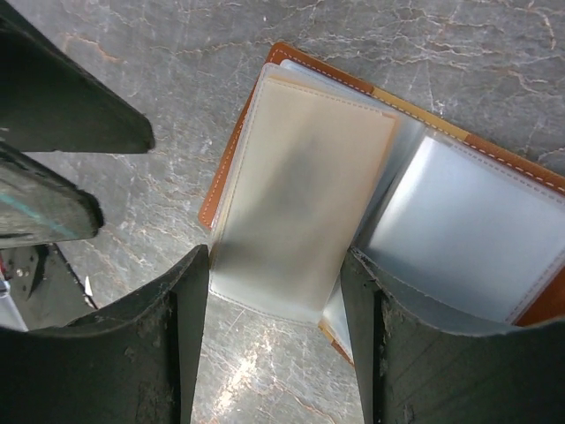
Measured from the camera, the spot at pixel (509, 254) is 11.0 cm away.
Measured from the camera, the spot at pixel (423, 76) is 13.2 cm away.
Measured from the camera, the spot at pixel (419, 344) is 6.5 cm away.
Measured from the camera, the spot at pixel (199, 234) is 21.0 cm away.
Measured from the camera, the spot at pixel (421, 274) is 12.4 cm away.
Measured from the camera, the spot at pixel (555, 101) is 11.0 cm away.
